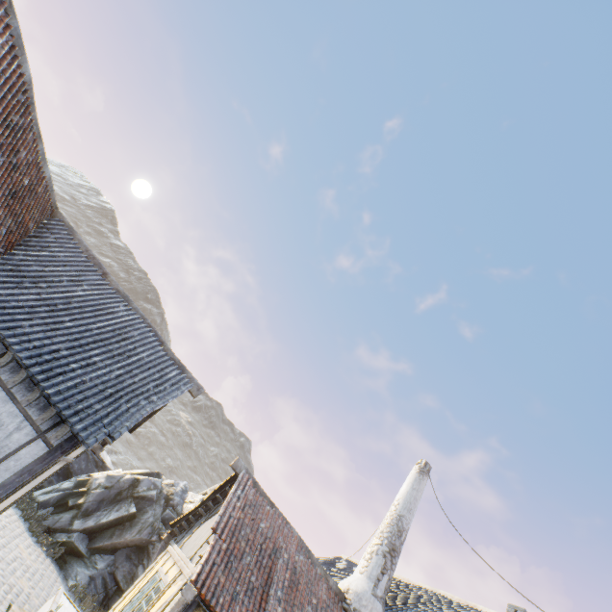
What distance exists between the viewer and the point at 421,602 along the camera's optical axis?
1153 centimetres

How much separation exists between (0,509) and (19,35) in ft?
34.2

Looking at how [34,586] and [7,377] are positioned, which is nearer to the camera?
[7,377]

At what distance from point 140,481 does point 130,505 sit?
1.28m

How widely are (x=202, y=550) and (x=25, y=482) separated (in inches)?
183

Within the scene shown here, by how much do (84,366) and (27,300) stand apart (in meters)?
2.05

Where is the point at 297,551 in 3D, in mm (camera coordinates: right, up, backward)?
(-277, -8069, -10072)

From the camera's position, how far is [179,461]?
229 feet

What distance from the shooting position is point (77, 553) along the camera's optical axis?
40.2ft

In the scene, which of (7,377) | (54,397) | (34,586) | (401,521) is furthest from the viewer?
(401,521)

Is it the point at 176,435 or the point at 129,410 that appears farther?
the point at 176,435

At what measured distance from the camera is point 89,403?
22.3 ft

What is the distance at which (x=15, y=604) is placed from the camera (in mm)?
7489

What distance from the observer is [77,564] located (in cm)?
1199

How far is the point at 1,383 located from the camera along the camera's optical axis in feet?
21.9

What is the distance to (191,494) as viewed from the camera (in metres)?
17.1

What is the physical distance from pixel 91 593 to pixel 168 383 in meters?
9.82

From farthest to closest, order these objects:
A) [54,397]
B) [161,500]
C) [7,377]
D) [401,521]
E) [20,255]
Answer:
[161,500] → [401,521] → [20,255] → [7,377] → [54,397]

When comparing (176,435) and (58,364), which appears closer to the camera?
(58,364)

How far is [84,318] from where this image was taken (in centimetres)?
831

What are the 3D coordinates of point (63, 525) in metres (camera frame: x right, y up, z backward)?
(-10.02, -9.10, -12.66)

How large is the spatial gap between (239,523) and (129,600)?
361 cm

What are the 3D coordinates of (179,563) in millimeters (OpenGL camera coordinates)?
(-3465, -7037, -8376)
